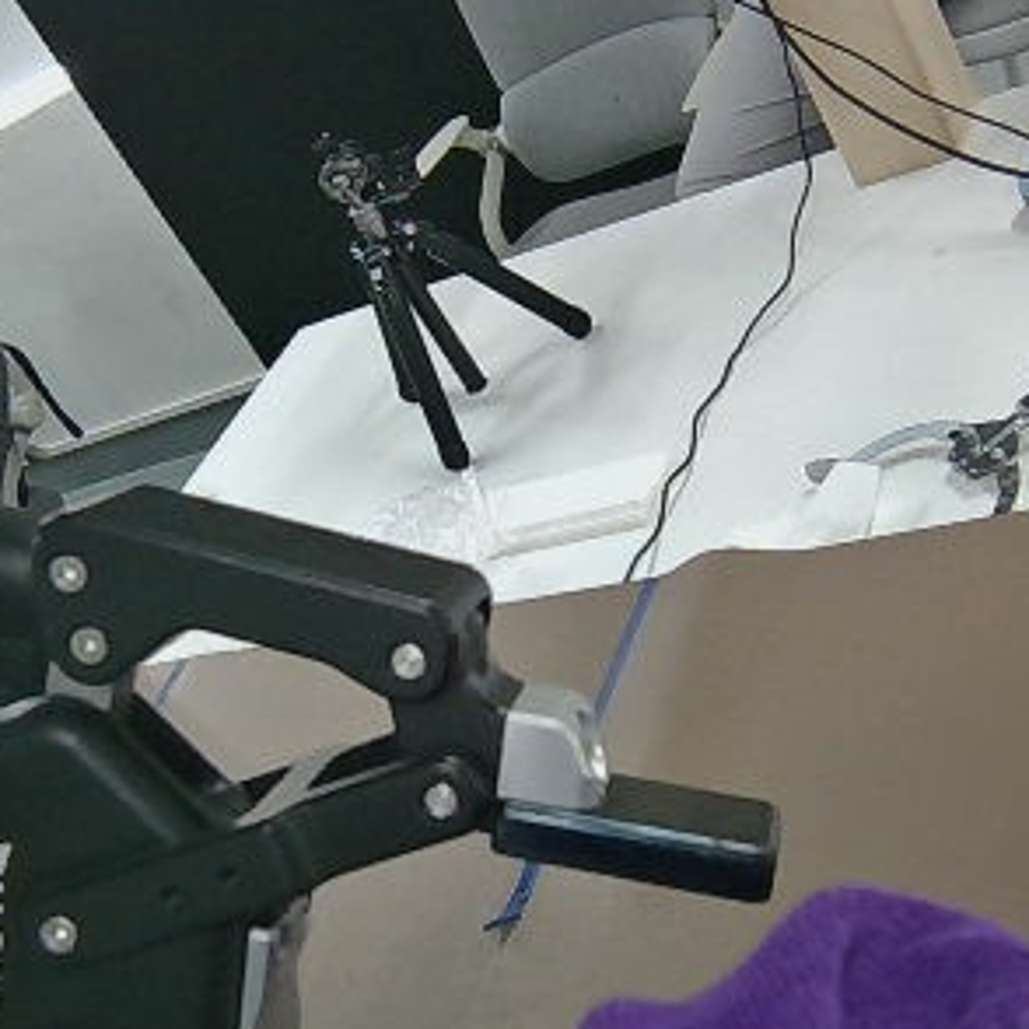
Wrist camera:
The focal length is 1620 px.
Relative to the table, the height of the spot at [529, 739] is 38.7 cm.
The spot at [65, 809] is 40.9 cm above the table.
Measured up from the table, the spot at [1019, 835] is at 0.0 cm.
